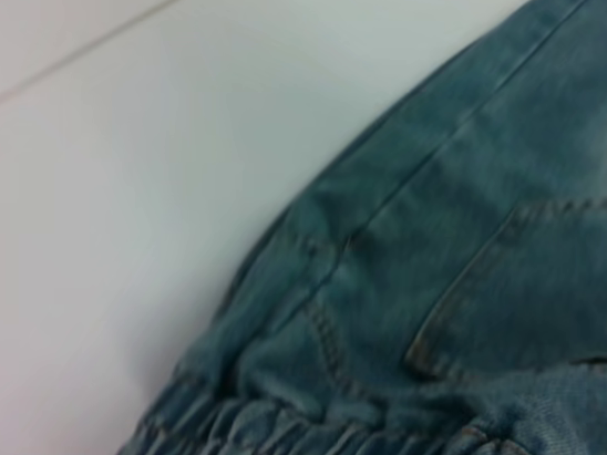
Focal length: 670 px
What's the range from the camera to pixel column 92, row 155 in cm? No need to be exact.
About 34 cm.
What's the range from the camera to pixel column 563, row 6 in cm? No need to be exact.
About 42 cm.
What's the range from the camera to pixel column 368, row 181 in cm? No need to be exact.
About 34 cm.
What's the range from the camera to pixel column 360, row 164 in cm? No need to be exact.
About 34 cm.
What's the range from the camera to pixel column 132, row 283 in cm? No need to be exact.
About 31 cm.
